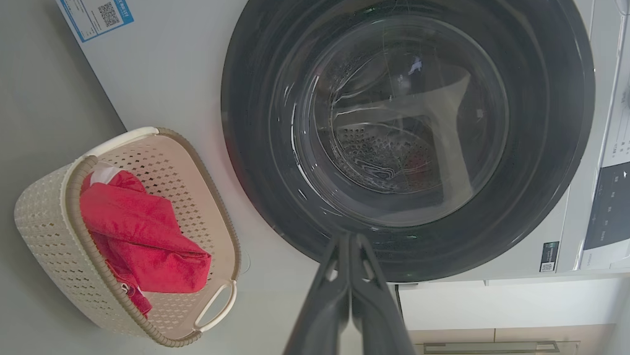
How far from the camera would you say the spot at (483, 54) is, in meters? Answer in a sentence. Answer: In this image, the depth of the spot at (483, 54) is roughly 0.363 m.
What depth does the camera see the spot at (517, 104) at, in meters? Answer in a sentence. Answer: In this image, the depth of the spot at (517, 104) is roughly 0.362 m.
depth of the spot at (471, 40)
Give it in meters. Answer in a sentence. Answer: The camera's distance to the spot at (471, 40) comes out to 0.361 m.
Is the spot at (310, 242) less than 1 m from the camera? Answer: Yes
How much further from the camera does the spot at (376, 196) appear to be than the spot at (531, 117), in meters? Answer in a sentence. Answer: How much farther the spot at (376, 196) is than the spot at (531, 117) from the camera: 0.143 m.
Does the spot at (488, 11) fall at a range of less than 0.83 m from the camera? Answer: Yes
Please estimate how far the spot at (531, 117) lies from the spot at (310, 242). Give it in meters. Answer in a sentence. Answer: distance from the spot at (531, 117) to the spot at (310, 242) is roughly 0.348 m
